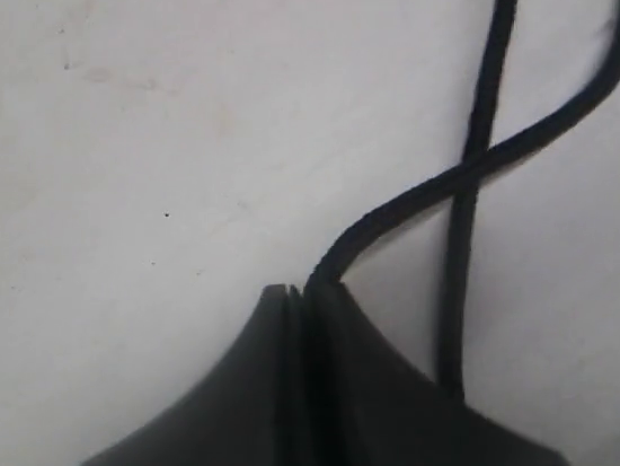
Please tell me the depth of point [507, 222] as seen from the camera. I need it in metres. 0.167
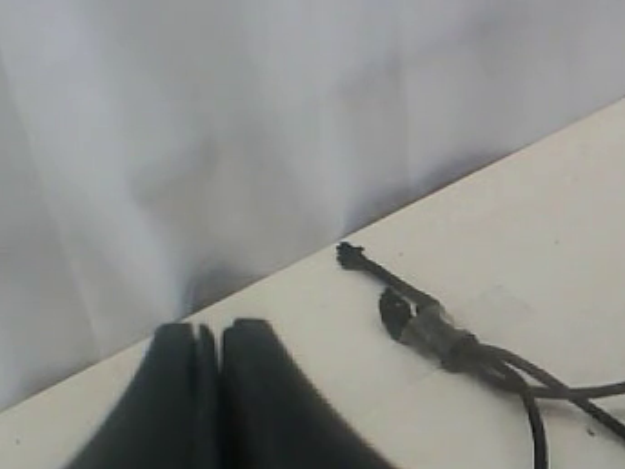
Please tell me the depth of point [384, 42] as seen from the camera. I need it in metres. 0.584
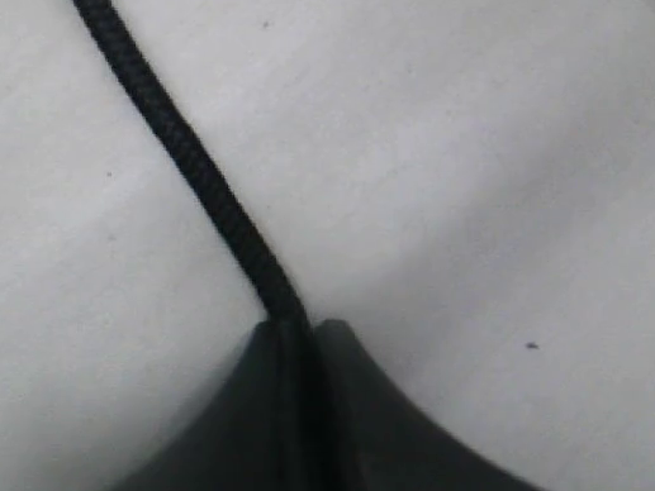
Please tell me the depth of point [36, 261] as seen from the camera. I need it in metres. 0.118
